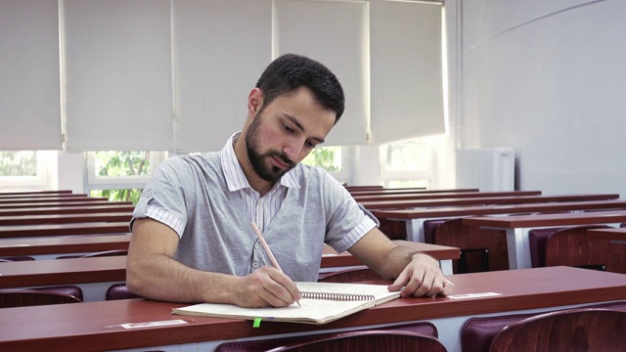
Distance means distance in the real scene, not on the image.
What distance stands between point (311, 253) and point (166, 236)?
0.40 metres

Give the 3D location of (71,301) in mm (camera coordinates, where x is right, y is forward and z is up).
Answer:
(-548, 1818, -286)

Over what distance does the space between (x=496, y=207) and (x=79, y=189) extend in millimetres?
6522

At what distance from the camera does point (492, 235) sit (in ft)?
13.1

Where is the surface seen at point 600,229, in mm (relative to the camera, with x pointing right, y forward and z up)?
(1150, 3205, -213)

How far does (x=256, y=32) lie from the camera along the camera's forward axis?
33.4 feet

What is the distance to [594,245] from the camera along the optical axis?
3346 mm

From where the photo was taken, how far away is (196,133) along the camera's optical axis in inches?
392

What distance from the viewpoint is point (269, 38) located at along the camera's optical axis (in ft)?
33.7

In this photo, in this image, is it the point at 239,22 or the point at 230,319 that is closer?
the point at 230,319

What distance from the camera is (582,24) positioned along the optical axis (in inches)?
316

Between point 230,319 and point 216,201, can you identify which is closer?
point 230,319

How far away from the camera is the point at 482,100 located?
32.6 ft

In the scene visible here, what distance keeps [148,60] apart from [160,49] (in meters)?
0.21

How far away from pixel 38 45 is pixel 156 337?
888cm

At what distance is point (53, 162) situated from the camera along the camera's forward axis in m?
9.92

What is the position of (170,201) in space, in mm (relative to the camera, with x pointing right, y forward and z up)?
(-314, 1764, -57)

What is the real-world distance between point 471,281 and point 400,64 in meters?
9.17

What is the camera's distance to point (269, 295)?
4.66ft

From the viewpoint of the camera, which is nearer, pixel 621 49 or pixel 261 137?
pixel 261 137

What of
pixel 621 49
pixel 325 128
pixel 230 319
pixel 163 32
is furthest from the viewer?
pixel 163 32

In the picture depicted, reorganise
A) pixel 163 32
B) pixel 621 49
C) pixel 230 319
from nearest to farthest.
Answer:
pixel 230 319, pixel 621 49, pixel 163 32

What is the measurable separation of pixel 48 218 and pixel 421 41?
743cm
